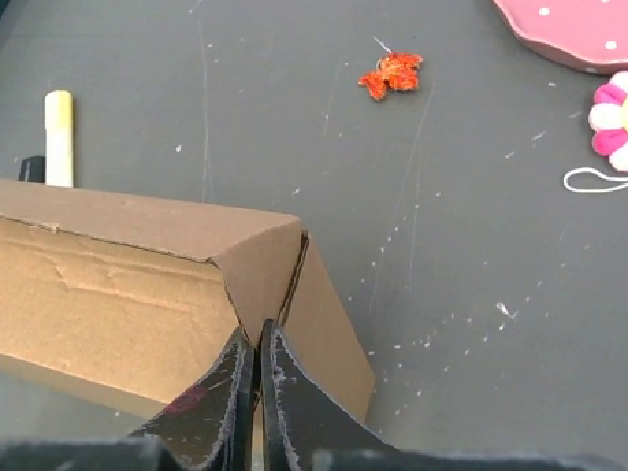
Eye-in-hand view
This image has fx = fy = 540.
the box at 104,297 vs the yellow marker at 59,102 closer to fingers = box
